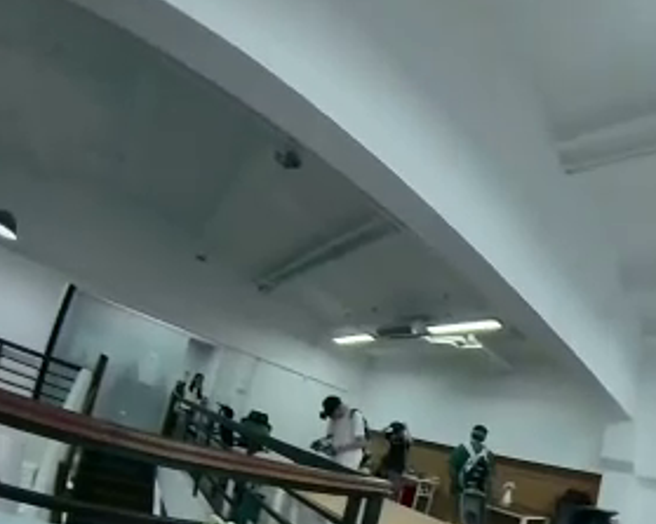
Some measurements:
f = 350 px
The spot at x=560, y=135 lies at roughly 7.8 ft from the camera.
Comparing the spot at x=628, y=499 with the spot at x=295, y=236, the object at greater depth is the spot at x=295, y=236.
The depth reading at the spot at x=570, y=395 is 12.3 ft.
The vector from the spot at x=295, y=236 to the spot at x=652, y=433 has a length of 17.2 ft.
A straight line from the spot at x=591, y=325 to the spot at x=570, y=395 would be 7.2 ft long.
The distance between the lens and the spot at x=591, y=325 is 7.7 ft.
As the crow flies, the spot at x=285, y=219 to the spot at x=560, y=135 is 11.4 ft.
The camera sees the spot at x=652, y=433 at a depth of 8.2 ft.
